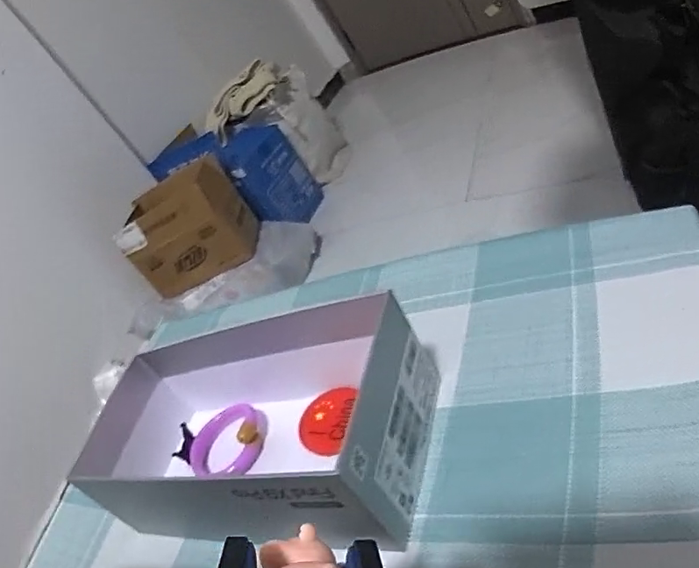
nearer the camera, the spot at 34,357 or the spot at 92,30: spot at 34,357
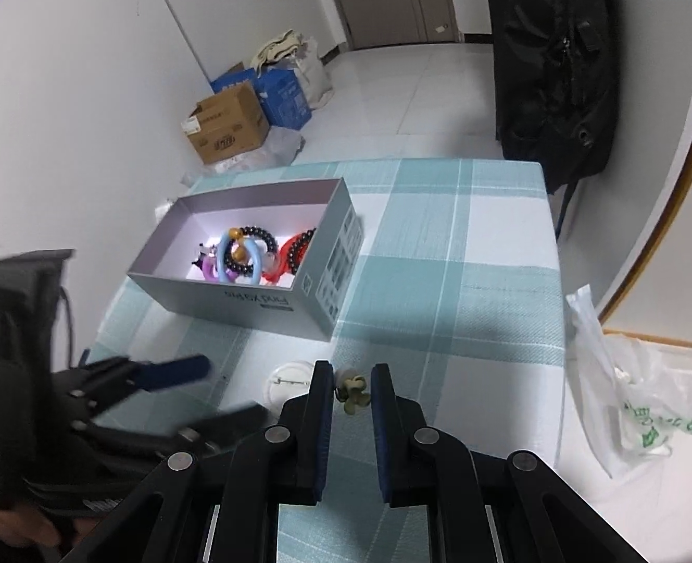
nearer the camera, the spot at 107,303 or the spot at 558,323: spot at 558,323
